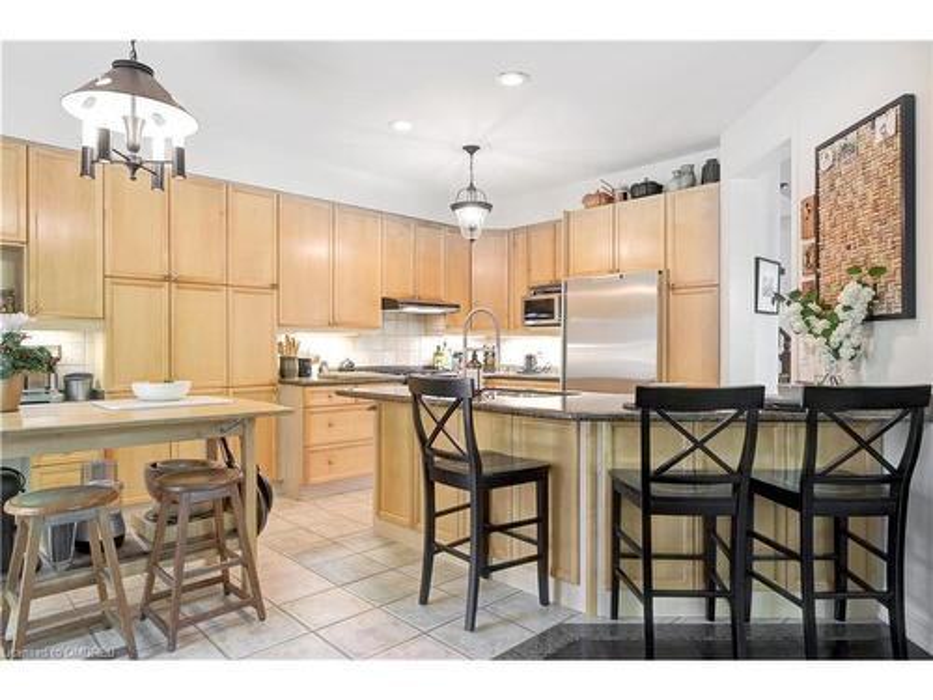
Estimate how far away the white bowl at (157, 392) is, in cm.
270.7
